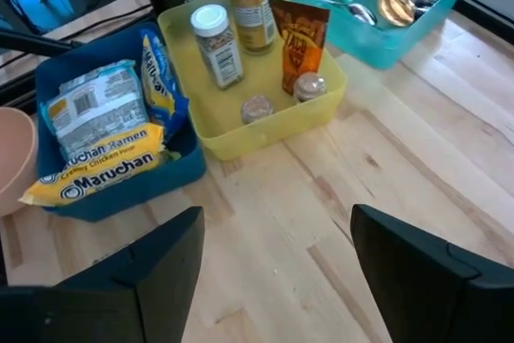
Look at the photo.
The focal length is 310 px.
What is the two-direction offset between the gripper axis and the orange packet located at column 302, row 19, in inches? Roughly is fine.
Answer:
right: 2 in, then up: 4 in
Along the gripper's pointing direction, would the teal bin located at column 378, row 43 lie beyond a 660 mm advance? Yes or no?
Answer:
no
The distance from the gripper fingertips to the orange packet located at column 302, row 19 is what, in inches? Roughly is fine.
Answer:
roughly 12 in
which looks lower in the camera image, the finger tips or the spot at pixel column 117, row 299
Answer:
the spot at pixel column 117, row 299
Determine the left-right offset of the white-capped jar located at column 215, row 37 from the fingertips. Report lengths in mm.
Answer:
left: 60 mm
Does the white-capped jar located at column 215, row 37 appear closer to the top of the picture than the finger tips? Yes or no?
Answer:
yes
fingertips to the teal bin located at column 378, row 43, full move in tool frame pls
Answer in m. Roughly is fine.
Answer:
right: 0.15 m, then up: 0.07 m, then forward: 0.34 m
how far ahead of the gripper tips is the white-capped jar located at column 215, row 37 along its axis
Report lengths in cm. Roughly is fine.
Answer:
roughly 31 cm
